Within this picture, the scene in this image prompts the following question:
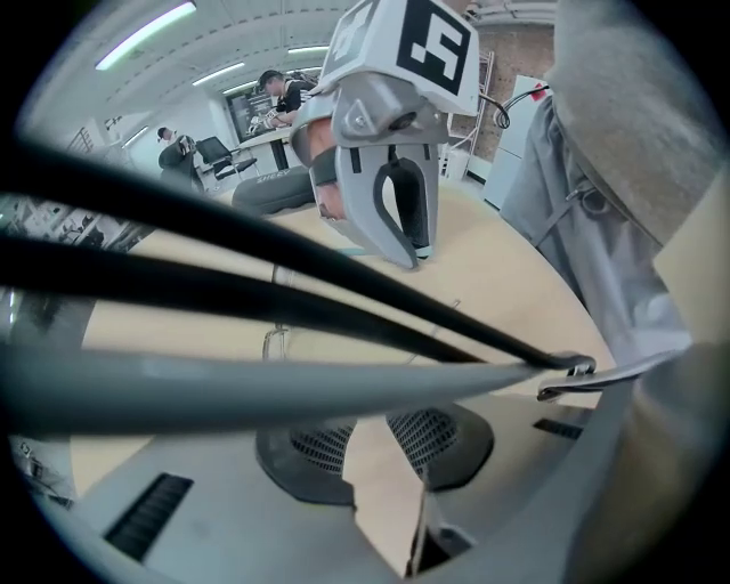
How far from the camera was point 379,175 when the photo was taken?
9.5cm

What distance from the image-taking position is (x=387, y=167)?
95mm

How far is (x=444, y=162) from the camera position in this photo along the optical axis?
6.472 ft

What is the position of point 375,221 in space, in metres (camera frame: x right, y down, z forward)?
(0.006, -0.047, 0.112)

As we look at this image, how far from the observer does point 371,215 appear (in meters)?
0.108

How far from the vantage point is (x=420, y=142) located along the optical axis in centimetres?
9.5

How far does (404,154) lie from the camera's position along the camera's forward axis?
0.097m

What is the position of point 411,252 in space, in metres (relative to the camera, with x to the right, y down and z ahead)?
(0.037, -0.033, 0.140)

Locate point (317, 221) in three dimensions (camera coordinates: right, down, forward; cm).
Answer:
(-8.1, -11.5, 26.5)

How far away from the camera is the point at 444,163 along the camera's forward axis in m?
1.980

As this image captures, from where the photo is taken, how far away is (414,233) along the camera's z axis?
15.2 cm

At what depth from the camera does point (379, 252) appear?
0.433 ft
